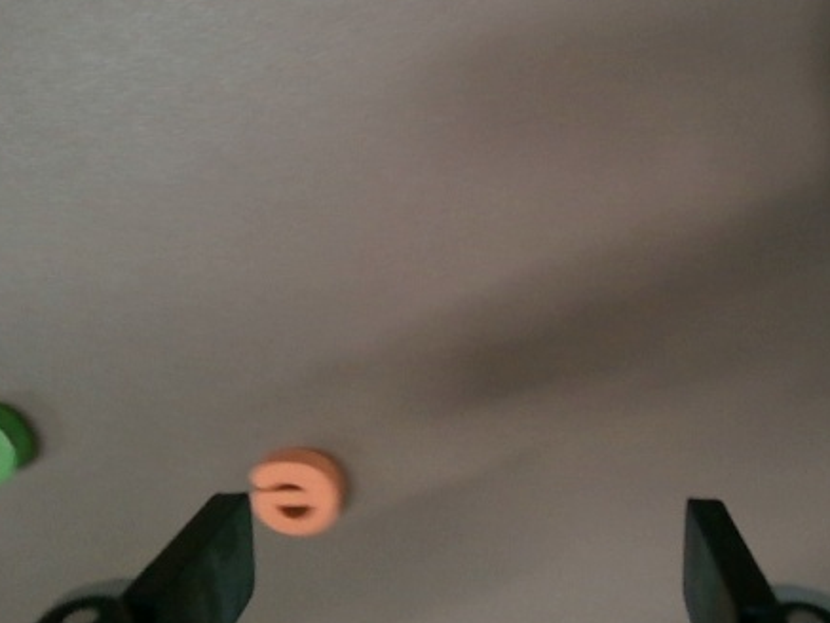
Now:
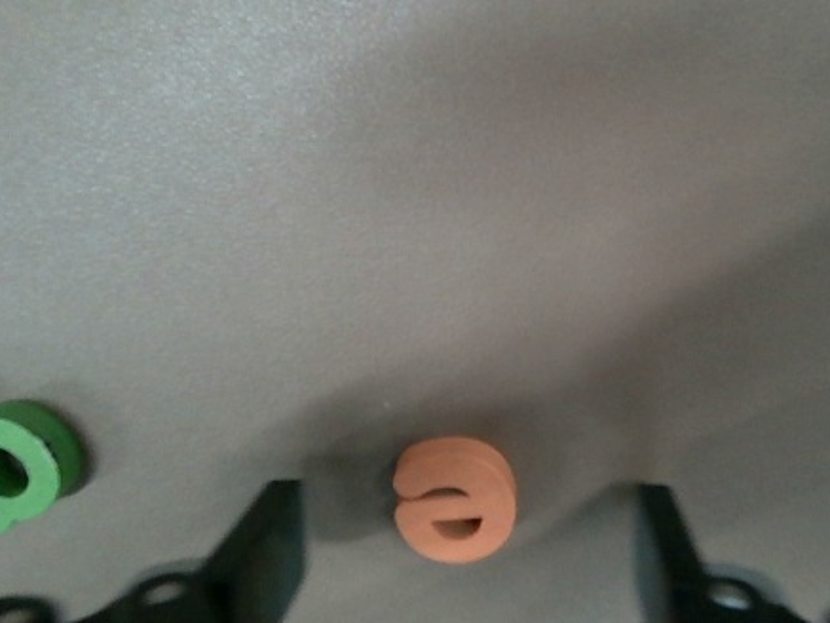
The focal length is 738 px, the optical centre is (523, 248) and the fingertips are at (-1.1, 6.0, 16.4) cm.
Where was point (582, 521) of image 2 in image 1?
[402, 509]
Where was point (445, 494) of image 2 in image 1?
[287, 488]
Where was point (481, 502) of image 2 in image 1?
[313, 495]
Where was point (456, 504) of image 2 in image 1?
[295, 496]
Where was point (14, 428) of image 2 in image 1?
out of view
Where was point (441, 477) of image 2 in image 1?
[285, 477]
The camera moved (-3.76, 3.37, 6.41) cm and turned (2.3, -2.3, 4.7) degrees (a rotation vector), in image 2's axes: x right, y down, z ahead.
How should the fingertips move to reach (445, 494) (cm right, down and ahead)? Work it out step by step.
Match in image 1: (287, 488)
Lens distortion: small
Without the rotation = (287, 488) rotated by (-2.3, 2.3, -4.7) degrees = (338, 536)
Disparity in x = 338 - 445 = -107 px
Pixels from centre = 338 - 523 = -185 px
Depth = (focal length * move right - pixels from centre * move ahead) / disparity = (738 * (-3.76) - (-185) * 6.41) / (-107) = (-2774.88 - (-1185.85)) / (-107) = -1589.03 / (-107) = 14.9 cm
Right of the camera = (x - centre x) * depth / focal length = (445 - 523) * 14.9 / 738 = -1.6 cm
Down from the camera = (y - centre y) * depth / focal length = (494 - 248) * 14.9 / 738 = 5.0 cm
Offset = (right, down, depth) - fingertips = (-1.6, 5.0, 14.9) - (-1.1, 6.0, 16.4) = (-0.5, -1.0, -1.5) cm
Would the fingertips close on that exact spot? maybe
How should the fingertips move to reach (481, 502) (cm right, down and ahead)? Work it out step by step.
Match in image 1: (313, 495)
Lens distortion: small
Without the rotation = (313, 495) rotated by (-2.3, 2.3, -4.7) degrees = (364, 541)
Disparity in x = 364 - 481 = -117 px
Pixels from centre = 364 - 523 = -159 px
Depth = (focal length * move right - pixels from centre * move ahead) / disparity = (738 * (-3.76) - (-159) * 6.41) / (-117) = (-2774.88 - (-1019.19)) / (-117) = -1755.69 / (-117) = 15.0 cm
Right of the camera = (x - centre x) * depth / focal length = (481 - 523) * 15.0 / 738 = -0.9 cm
Down from the camera = (y - centre y) * depth / focal length = (502 - 248) * 15.0 / 738 = 5.2 cm
Offset = (right, down, depth) - fingertips = (-0.9, 5.2, 15.0) - (-1.1, 6.0, 16.4) = (0.2, -0.8, -1.4) cm
Would the fingertips close on that exact spot? yes
